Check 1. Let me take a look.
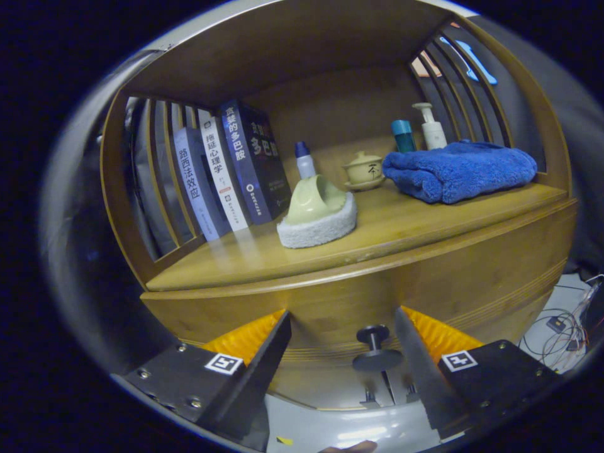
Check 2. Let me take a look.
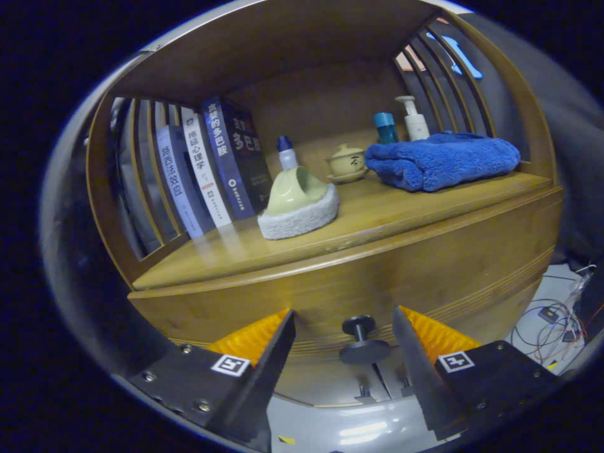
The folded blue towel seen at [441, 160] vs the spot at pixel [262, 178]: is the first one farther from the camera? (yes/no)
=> No
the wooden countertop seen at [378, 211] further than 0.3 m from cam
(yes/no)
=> No
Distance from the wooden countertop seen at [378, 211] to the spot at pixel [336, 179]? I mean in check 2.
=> About 0.219 m
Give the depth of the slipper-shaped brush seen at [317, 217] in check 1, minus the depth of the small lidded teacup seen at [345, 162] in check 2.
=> -0.171 m
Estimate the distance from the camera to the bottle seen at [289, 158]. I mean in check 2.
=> About 0.366 m
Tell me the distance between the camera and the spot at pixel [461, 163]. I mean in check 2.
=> About 0.141 m
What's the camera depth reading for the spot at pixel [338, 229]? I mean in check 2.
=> About 0.151 m
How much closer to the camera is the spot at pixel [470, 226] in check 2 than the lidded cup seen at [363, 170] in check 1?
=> 0.229 m
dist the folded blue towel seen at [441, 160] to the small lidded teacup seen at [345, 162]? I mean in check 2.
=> About 0.209 m
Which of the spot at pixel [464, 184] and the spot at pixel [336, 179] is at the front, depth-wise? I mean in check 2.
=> The spot at pixel [464, 184]
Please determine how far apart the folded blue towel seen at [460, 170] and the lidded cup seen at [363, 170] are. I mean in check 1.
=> About 0.207 m
